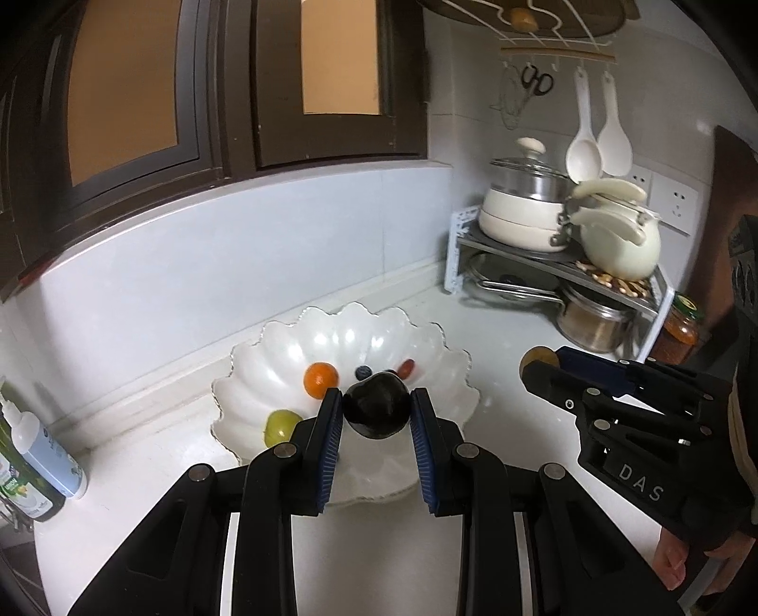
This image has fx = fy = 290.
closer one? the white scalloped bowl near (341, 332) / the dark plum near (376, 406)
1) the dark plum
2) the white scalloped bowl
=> 1
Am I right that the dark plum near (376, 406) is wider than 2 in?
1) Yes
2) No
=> 2
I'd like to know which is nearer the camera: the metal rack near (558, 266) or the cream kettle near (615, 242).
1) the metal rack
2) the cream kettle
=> 2
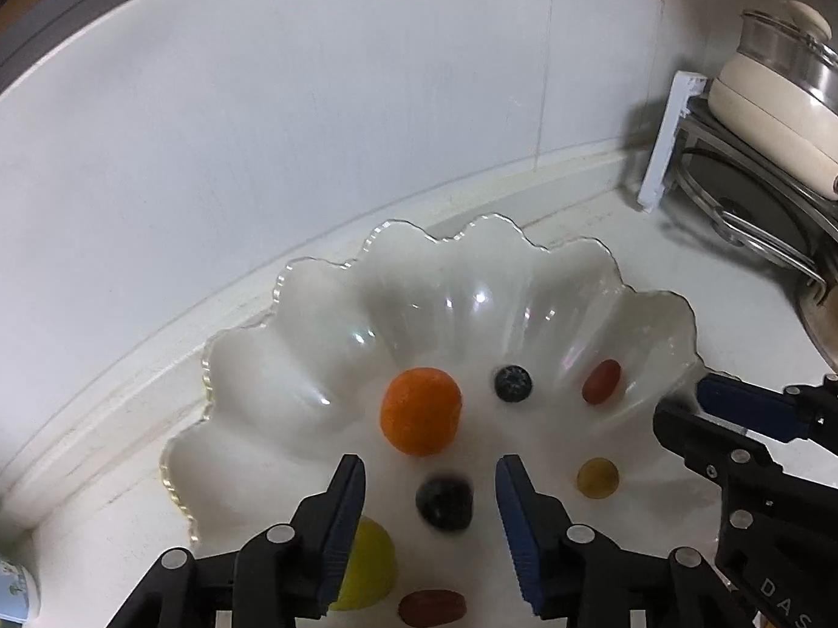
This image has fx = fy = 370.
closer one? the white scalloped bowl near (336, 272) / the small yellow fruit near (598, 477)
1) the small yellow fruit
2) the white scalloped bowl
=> 1
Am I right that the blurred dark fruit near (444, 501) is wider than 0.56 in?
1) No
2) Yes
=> 2
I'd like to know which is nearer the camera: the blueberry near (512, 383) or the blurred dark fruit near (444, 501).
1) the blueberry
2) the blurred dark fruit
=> 2
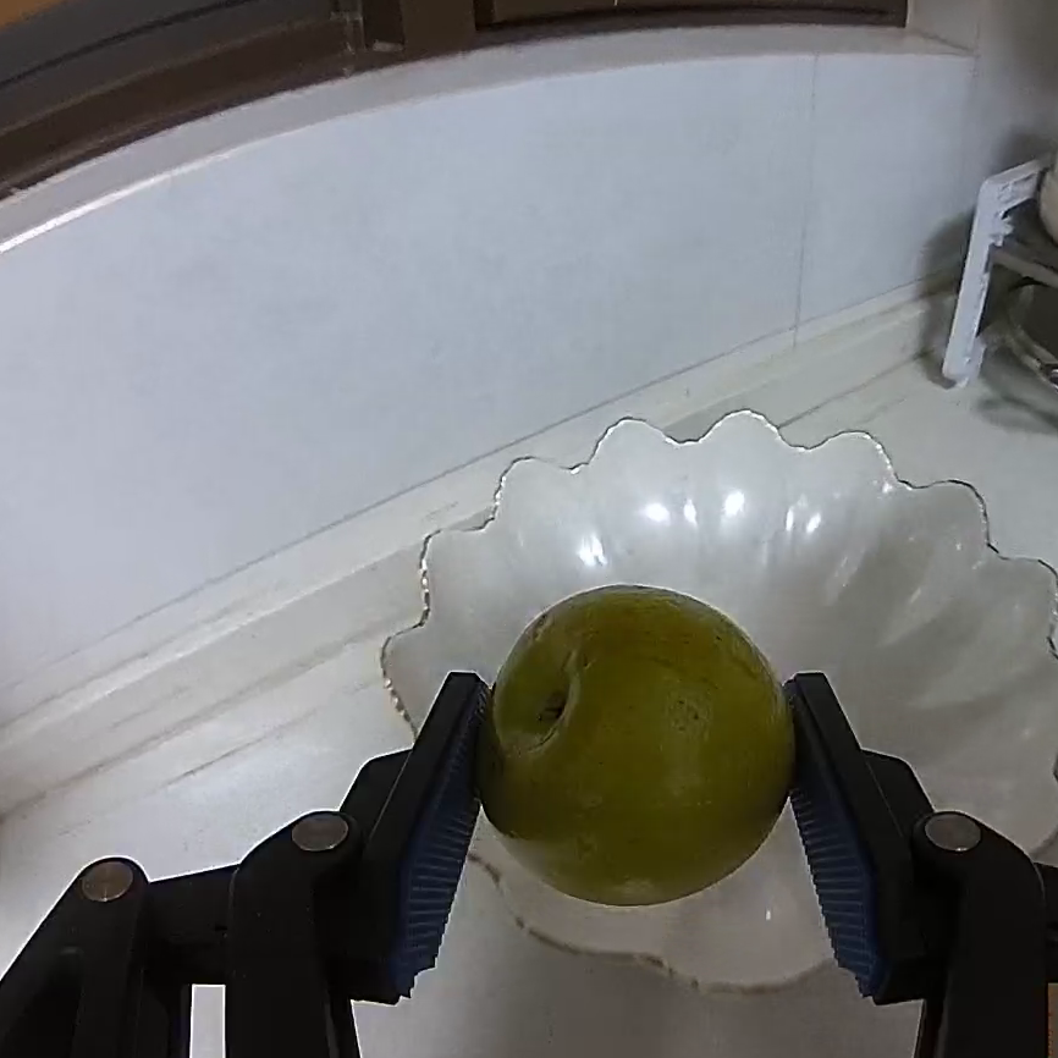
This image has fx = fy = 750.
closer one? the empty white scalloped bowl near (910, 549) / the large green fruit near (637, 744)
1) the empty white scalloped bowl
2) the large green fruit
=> 2
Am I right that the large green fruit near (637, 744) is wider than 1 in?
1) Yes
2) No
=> 1
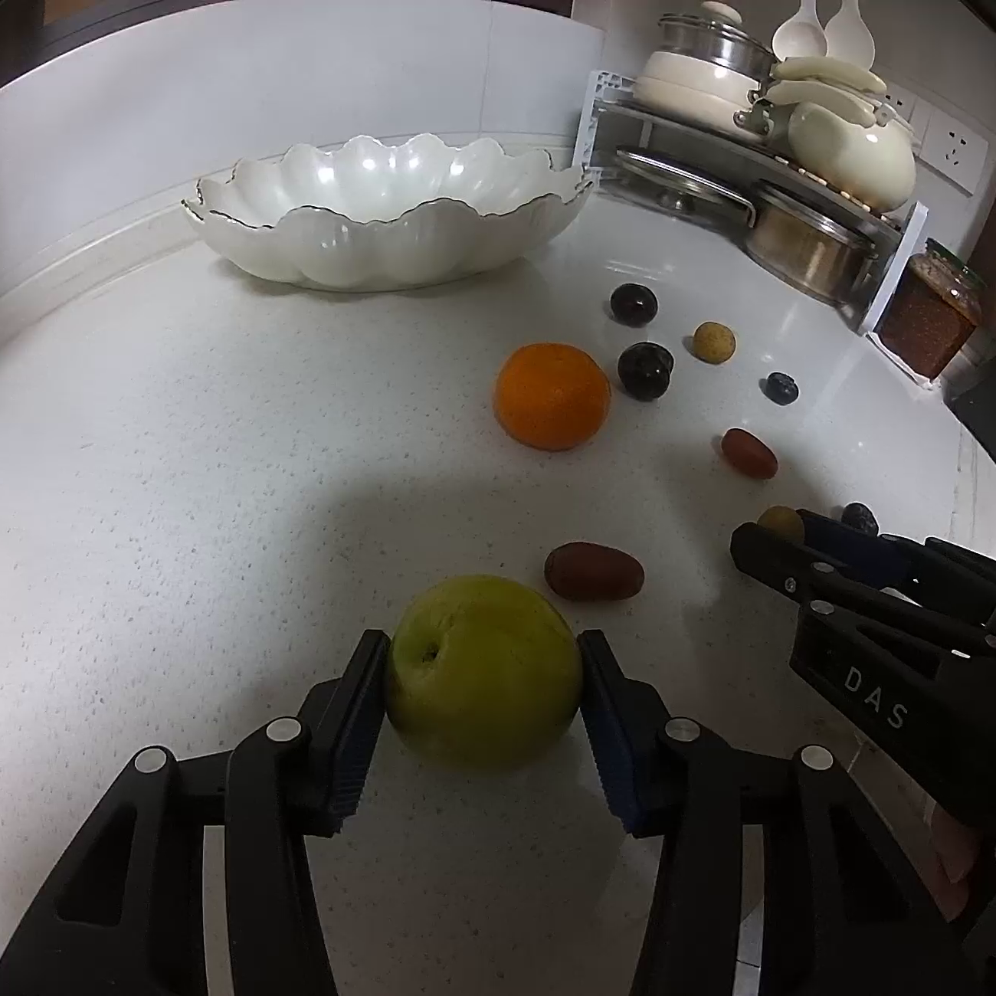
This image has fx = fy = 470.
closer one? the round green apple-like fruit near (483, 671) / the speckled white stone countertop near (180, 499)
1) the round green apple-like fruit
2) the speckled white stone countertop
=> 1
